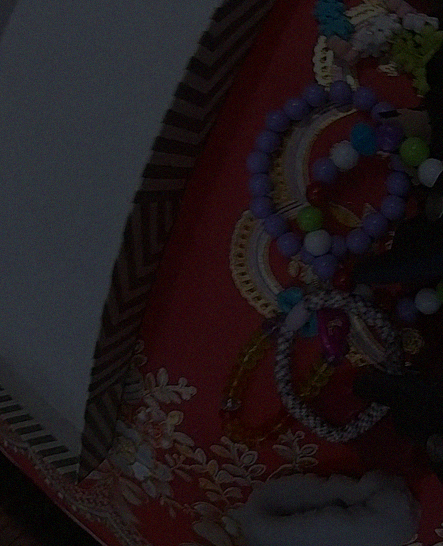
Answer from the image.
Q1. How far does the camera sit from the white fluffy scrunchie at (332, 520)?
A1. 124 millimeters

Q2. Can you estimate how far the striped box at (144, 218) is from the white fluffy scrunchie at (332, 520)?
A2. 144 millimeters

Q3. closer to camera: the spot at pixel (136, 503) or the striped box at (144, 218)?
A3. the striped box at (144, 218)

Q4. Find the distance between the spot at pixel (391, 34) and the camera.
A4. 104 millimeters

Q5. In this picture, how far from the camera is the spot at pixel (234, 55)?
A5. 129 millimeters

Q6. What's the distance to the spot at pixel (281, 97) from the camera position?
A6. 136 millimeters

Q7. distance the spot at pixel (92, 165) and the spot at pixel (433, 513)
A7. 253 millimeters

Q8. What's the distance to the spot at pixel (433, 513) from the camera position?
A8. 136 millimeters

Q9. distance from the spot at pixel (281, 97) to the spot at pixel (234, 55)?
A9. 26 millimeters

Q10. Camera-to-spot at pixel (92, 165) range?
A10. 182 millimeters

